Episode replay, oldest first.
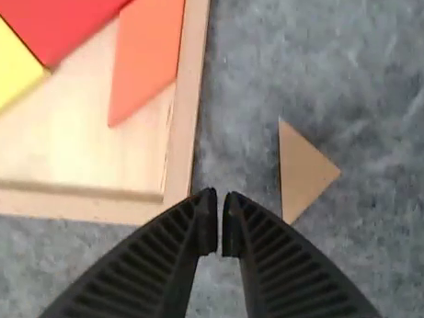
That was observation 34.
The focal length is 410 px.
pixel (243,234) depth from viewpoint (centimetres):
10.9
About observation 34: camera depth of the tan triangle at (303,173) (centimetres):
17.0
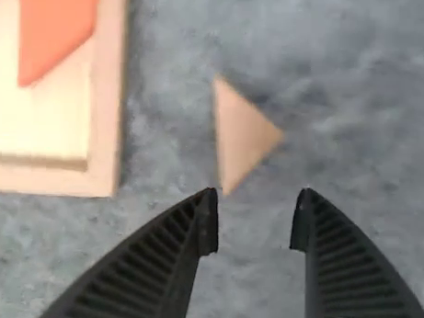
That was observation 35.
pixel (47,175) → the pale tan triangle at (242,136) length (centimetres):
7.3
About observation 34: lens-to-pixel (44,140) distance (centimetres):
18.0
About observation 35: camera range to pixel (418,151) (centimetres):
16.7
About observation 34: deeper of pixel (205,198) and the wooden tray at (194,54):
wooden tray at (194,54)
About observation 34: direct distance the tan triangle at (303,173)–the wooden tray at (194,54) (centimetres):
6.7
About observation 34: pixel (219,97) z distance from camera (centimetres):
18.0
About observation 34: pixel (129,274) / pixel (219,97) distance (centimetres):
10.2
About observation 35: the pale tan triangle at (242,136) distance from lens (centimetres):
15.6
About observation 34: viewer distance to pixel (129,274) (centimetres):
9.5
